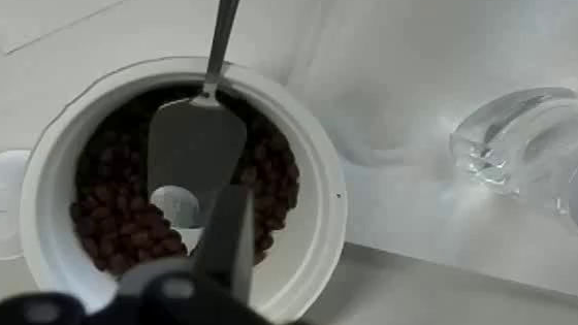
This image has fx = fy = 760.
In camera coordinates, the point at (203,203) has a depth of 38.4 centimeters.
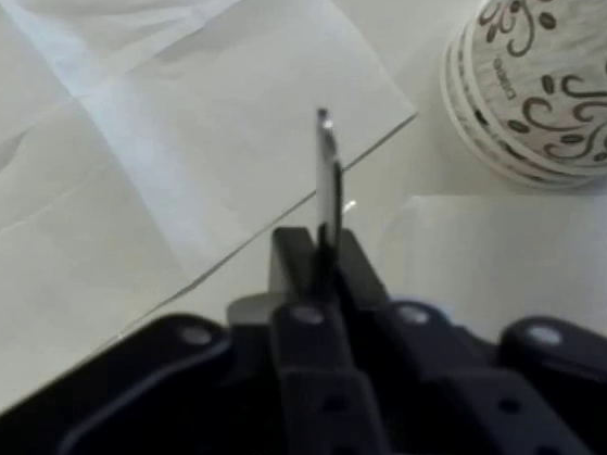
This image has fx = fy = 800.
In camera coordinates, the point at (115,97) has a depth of 29.7 centimeters.
